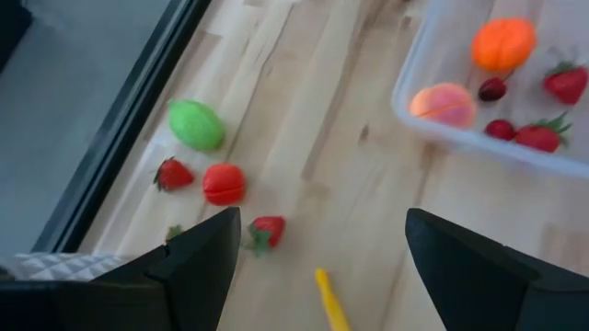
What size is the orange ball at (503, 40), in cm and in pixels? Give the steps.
Actual size: about 5.1 cm
Endpoints: (503, 17), (503, 71)
Apparent size = 71 - 17 = 54 px
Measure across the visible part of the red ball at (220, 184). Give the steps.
Actual size: about 4.2 cm
Endpoints: (202, 184), (245, 184)
Apparent size = 245 - 202 = 43 px
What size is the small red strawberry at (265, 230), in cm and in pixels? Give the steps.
Actual size: about 3.4 cm
Endpoints: (265, 216), (265, 251)
Apparent size = 251 - 216 = 35 px
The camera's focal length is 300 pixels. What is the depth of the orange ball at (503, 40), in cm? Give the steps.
Distance = focal length * actual size / apparent size = 300 * 5.1 / 54 = 28.3 cm
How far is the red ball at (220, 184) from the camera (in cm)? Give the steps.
Distance = focal length * actual size / apparent size = 300 * 4.2 / 43 = 29.3 cm
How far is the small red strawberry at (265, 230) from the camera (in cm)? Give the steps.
Distance = focal length * actual size / apparent size = 300 * 3.4 / 35 = 29.1 cm
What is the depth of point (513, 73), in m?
0.294
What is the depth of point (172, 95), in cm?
39.3
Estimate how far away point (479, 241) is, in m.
0.077
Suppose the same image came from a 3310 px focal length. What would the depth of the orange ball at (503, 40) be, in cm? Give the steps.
Distance = focal length * actual size / apparent size = 3310 * 5.1 / 54 = 312.6 cm
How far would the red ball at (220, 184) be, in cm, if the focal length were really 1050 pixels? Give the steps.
Distance = focal length * actual size / apparent size = 1050 * 4.2 / 43 = 102.6 cm
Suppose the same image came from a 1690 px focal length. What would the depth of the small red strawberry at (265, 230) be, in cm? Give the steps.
Distance = focal length * actual size / apparent size = 1690 * 3.4 / 35 = 164.2 cm
